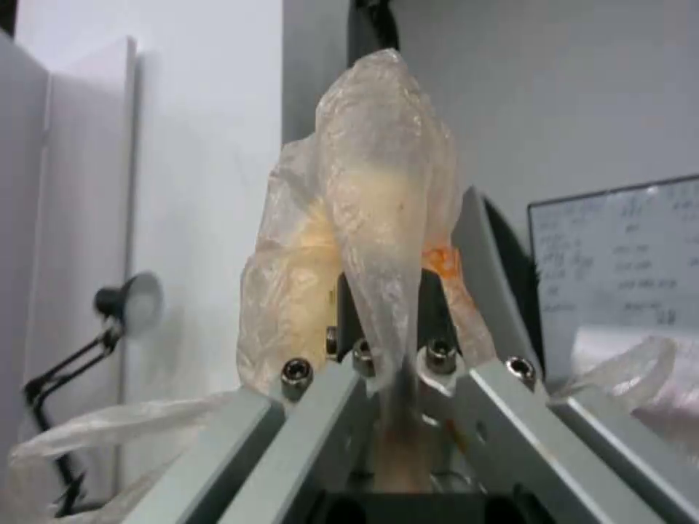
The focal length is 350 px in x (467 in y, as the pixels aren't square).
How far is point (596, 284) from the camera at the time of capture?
7.475ft

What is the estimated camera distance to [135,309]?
2.735ft

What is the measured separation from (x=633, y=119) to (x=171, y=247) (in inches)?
107.83

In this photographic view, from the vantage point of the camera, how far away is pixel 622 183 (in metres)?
2.311

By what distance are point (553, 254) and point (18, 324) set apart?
2734 mm

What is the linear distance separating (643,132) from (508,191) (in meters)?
0.846

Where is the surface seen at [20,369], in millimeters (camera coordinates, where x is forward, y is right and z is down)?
(1128, -1047, 259)

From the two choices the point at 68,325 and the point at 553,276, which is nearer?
the point at 68,325

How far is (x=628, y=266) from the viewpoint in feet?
7.299

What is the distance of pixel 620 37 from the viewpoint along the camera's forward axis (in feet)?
7.494

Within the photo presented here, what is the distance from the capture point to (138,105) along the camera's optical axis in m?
1.130

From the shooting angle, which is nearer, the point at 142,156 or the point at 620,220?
the point at 142,156

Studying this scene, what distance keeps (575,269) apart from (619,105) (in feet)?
2.787

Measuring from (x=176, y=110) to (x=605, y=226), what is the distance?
249.6cm

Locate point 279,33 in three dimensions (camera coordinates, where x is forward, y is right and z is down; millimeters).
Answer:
(959, -187, -461)

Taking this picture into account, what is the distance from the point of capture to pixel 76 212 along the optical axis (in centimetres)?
113.6

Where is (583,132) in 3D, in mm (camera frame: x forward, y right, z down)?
(2376, 1577, -649)

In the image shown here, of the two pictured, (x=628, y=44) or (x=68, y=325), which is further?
(x=628, y=44)

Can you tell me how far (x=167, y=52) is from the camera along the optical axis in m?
1.106

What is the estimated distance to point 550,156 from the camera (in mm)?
2428

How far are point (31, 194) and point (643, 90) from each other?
316.9 centimetres
